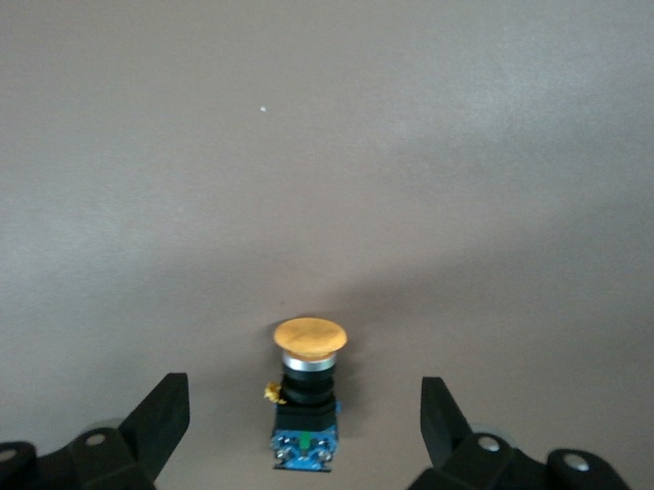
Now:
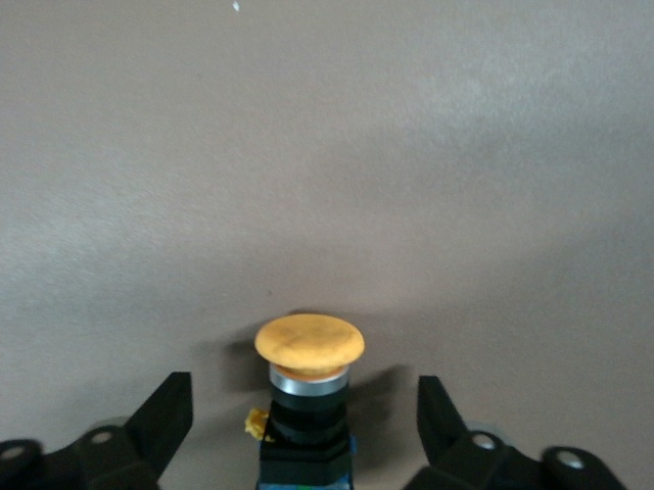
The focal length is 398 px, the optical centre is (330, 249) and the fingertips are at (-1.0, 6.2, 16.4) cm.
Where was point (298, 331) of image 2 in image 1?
[303, 329]
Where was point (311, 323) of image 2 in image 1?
[311, 324]
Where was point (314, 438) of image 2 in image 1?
[312, 399]
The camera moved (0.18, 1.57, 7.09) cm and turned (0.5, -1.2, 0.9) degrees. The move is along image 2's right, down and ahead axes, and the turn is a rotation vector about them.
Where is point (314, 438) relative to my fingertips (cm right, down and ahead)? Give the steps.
Match in image 1: (312, 399)
Lens distortion: small
With the camera's turn undone = (312, 399) rotated by (-0.5, 1.2, -0.9) degrees = (323, 403)
Shift in y = 403 - 438 = -35 px
Pixels from centre = 403 - 249 = 154 px
Depth = (focal length × move down - pixels from centre × move ahead) / shift = (398 × 1.57 - 154 × 7.09) / (-35) = (624.86 - 1091.86) / (-35) = -467 / (-35) = 13.3 cm
Right of the camera = (x - centre x) × depth / focal length = (314 - 330) × 13.3 / 398 = -0.5 cm
Down from the camera = (y - centre y) × depth / focal length = (438 - 249) × 13.3 / 398 = 6.3 cm
Offset = (right, down, depth) - fingertips = (-0.5, 6.3, 13.3) - (-1.0, 6.2, 16.4) = (0.5, 0.1, -3.1) cm
Would closing now pinch that exact spot? maybe
